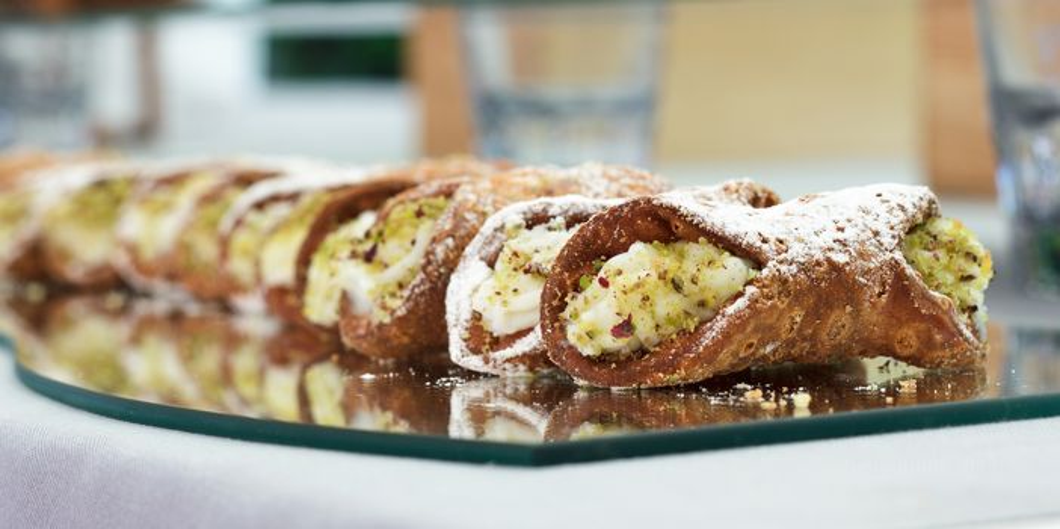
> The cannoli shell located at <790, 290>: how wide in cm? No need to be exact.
approximately 4 cm
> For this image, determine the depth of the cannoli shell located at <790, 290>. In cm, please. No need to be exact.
approximately 65 cm
